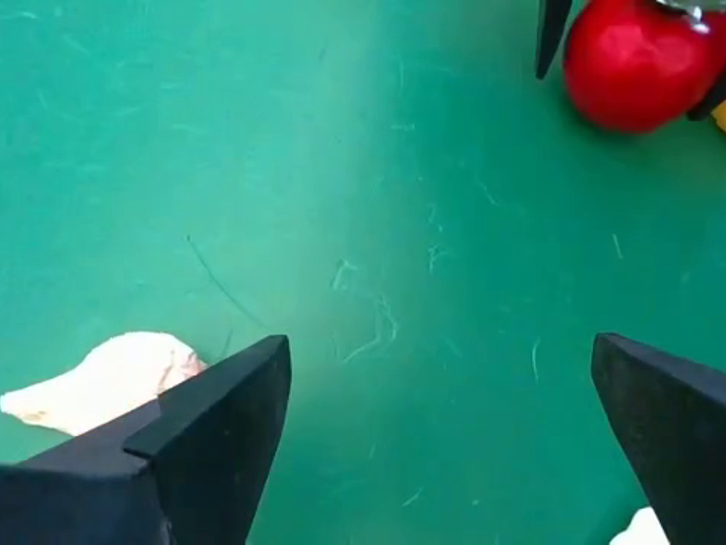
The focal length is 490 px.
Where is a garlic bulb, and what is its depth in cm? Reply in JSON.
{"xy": [105, 383], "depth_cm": 14.8}
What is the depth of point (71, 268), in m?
0.19
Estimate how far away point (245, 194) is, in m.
0.21
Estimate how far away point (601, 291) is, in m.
0.23
